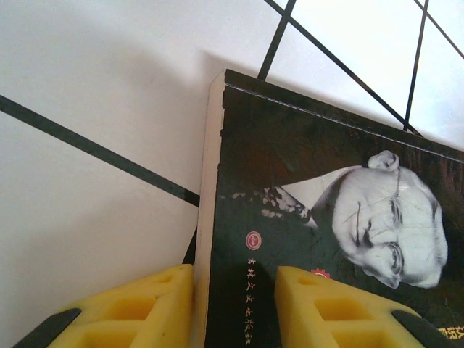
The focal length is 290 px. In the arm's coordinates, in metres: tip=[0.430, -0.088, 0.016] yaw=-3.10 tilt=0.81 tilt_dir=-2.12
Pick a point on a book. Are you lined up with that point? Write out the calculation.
Book: at (315, 188)
Spot straight below the gripper: (234, 280)
Offset right in the image ≈ 0.031 m
Offset up in the image ≈ 0.032 m
Image right, in the arm's axes = (cos(yaw), sin(yaw)) = (cos(-3.10), sin(-3.10)) = (-0.999, -0.042)
Image up, in the arm's axes = (-sin(yaw), cos(yaw)) = (0.042, -0.999)
Move = offset right × image right + offset up × image up = 0.031 × (-0.999, -0.042) + 0.032 × (0.042, -0.999) = (-0.030, -0.033) m
Goal = tip + move = (0.430, -0.088) + (-0.030, -0.033) = (0.400, -0.121) m
Length of the move = √((-0.030)² + (-0.033)²) = 0.045 m
Lined up (within 0.02 m)? 0.045 ≥ 0.02, so no
